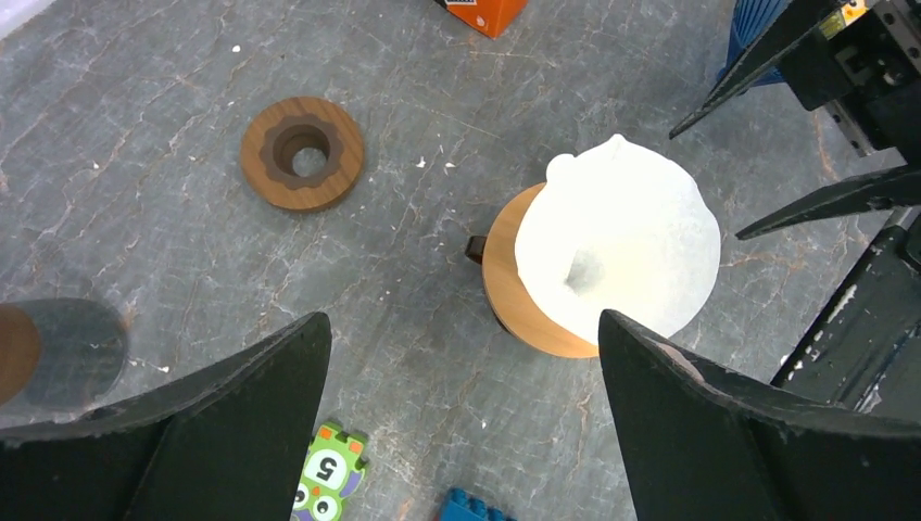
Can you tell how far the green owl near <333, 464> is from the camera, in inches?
13.6 in
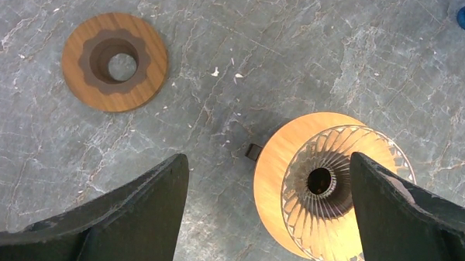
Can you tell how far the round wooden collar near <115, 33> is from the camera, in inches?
13.0 in
